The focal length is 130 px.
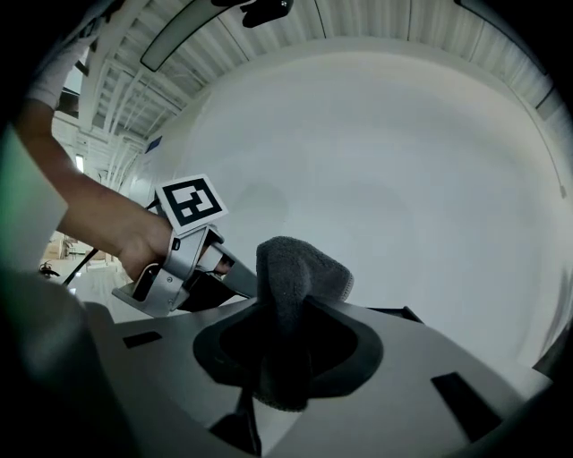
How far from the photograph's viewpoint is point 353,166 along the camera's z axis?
335 millimetres

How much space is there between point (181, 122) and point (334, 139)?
123.1 cm

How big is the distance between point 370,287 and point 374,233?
135 millimetres

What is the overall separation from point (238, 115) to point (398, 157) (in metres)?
0.695

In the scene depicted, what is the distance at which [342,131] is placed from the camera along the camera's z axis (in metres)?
0.354

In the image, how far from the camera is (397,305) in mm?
259

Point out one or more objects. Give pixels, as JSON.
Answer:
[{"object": "cloth", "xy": [291, 267]}]

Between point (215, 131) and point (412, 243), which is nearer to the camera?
point (412, 243)

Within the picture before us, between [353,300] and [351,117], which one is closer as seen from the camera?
[353,300]

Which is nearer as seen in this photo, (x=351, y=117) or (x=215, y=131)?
(x=351, y=117)

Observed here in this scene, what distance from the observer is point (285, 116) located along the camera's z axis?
42.9cm

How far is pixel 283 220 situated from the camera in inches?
15.27

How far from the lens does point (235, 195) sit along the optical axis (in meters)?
0.457

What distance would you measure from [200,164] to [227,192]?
28.8cm

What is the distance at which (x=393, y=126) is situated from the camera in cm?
29.9

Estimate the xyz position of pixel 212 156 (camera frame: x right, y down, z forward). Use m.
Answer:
(-0.348, -0.334, 0.530)

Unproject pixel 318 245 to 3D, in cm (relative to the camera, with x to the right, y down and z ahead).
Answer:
(7.9, 4.3, 34.8)

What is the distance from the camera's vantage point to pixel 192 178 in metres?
0.131
